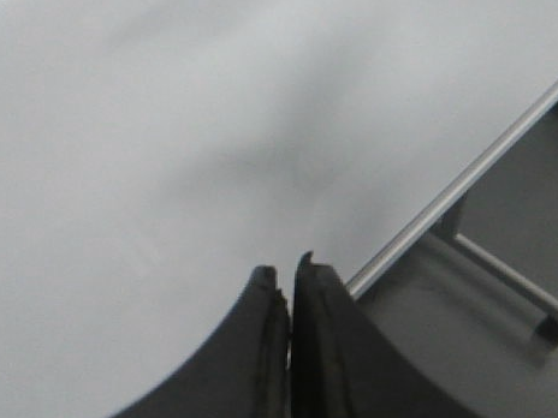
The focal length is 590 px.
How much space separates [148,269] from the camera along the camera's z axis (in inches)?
14.28

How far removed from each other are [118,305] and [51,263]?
49 mm

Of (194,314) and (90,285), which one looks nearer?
(90,285)

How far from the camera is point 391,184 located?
475 mm

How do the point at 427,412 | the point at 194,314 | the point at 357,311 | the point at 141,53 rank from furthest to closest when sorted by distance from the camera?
1. the point at 194,314
2. the point at 141,53
3. the point at 357,311
4. the point at 427,412

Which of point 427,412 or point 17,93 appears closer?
point 427,412

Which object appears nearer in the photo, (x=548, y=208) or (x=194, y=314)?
(x=194, y=314)

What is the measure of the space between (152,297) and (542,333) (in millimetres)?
1178

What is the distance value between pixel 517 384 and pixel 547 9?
0.908m

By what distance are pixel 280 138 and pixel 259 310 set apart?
0.307 metres

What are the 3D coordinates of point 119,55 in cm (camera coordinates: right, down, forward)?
(-9.0, -8.6, 33.1)

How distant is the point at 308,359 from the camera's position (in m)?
0.102

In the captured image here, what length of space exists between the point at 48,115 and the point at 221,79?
4.23 inches

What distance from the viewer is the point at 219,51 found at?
0.367m

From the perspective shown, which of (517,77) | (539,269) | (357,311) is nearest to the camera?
(357,311)

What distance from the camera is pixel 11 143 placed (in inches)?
12.03

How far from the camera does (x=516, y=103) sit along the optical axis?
1.834ft

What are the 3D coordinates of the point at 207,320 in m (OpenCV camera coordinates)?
(-0.047, 0.073, 0.394)

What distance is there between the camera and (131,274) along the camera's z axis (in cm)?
35.7

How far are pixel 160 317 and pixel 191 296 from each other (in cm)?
2.3

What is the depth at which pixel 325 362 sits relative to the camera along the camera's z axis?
0.284 feet

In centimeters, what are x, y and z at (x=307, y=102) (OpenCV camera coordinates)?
(2.0, -7.5, 41.2)

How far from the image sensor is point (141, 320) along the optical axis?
0.365 meters
